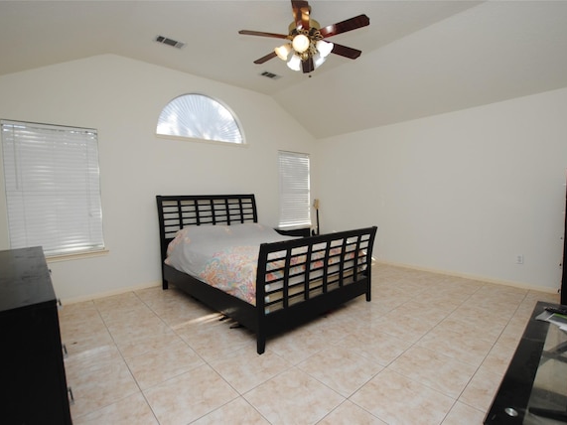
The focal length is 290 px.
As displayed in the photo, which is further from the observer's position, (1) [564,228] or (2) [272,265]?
(1) [564,228]

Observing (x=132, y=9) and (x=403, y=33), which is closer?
(x=132, y=9)

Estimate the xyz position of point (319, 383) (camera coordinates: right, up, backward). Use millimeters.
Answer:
(244, -1179, -1986)

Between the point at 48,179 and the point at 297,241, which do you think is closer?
the point at 297,241

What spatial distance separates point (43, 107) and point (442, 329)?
480 cm

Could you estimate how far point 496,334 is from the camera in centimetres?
267

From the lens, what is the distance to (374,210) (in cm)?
540

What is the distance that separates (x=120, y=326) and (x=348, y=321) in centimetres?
229

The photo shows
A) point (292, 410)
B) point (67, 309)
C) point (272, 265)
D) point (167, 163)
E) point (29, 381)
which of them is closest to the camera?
point (29, 381)

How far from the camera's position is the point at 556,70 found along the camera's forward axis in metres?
3.30

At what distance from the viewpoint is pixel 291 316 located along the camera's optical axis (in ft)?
8.35

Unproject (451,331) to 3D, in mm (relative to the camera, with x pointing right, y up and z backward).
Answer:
(1567, -1110, -2733)

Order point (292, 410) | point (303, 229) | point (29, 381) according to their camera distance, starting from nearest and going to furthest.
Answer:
1. point (29, 381)
2. point (292, 410)
3. point (303, 229)

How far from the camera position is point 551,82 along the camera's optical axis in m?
3.47

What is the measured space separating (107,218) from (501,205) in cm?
523

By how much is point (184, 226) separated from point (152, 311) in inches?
51.9

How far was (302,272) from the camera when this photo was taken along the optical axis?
2.65 m

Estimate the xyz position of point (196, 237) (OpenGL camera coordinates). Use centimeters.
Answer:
(-111, -32, -360)

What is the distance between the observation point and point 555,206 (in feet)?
11.9

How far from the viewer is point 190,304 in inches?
135

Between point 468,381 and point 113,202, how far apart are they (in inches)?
159

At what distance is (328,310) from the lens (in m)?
2.91

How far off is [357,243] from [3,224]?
3.80 m
